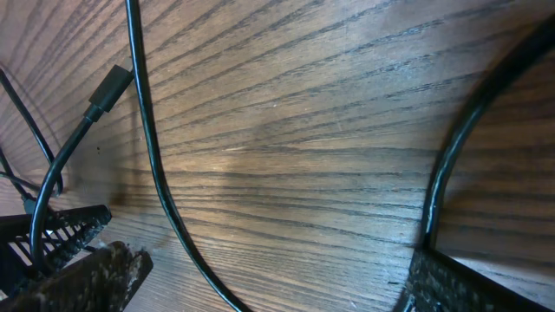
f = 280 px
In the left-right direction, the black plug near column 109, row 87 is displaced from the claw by 8.0 centimeters to the left.
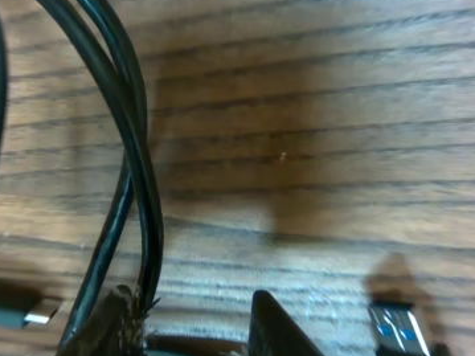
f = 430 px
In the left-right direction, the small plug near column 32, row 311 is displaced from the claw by 5.1 centimeters to the left.
